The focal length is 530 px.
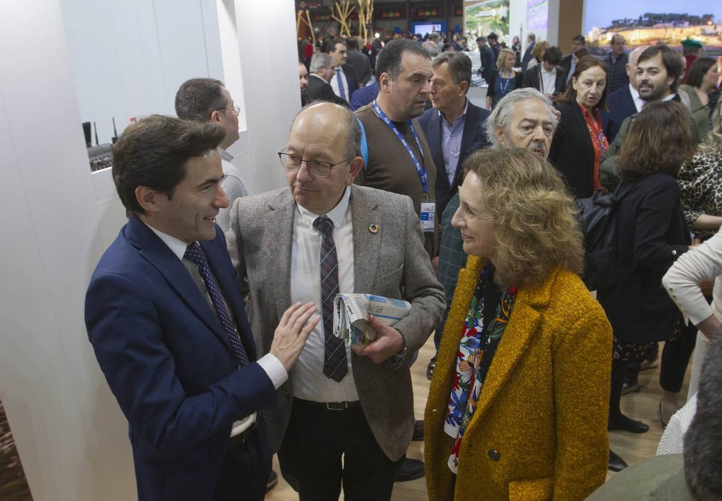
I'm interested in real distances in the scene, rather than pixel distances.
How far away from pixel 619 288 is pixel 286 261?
1897mm

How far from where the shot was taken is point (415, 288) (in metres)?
1.79

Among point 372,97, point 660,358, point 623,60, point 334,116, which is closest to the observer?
point 334,116

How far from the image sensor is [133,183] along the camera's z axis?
4.33ft

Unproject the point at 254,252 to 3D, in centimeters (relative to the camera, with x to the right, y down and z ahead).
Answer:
(-35, 1, 172)

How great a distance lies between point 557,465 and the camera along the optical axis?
4.62ft

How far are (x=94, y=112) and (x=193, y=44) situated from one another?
38.0 inches

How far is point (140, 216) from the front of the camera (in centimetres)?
138

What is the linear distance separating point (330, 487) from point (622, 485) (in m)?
1.25

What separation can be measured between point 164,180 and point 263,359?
0.53 metres

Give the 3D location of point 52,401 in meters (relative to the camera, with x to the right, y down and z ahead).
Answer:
(-1.23, 0.60, 2.12)

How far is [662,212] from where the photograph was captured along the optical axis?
2502 mm

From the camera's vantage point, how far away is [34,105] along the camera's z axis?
2.01 m

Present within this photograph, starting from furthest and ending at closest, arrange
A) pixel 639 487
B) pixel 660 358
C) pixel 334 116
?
pixel 660 358 → pixel 334 116 → pixel 639 487

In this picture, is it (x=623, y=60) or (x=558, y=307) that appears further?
(x=623, y=60)

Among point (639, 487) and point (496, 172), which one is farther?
point (496, 172)

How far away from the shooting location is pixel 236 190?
2672mm

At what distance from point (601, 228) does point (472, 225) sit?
145 centimetres

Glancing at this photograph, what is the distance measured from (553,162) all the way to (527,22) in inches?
532

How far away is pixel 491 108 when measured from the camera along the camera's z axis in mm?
8711

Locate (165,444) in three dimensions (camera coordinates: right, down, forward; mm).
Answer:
(-467, 463, 1264)

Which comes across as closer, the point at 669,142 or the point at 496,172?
the point at 496,172

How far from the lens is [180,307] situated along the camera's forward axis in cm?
133
